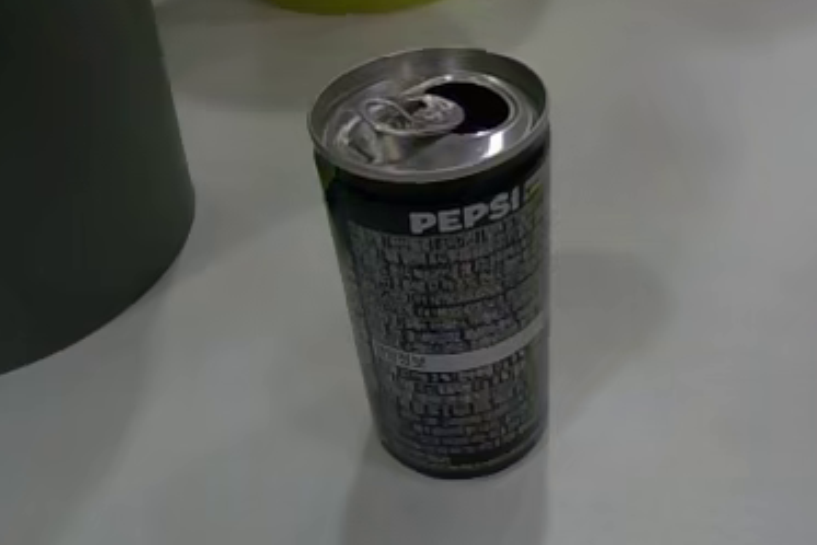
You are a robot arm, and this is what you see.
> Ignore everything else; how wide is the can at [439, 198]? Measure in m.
0.048 m
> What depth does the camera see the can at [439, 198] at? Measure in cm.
17.2 cm
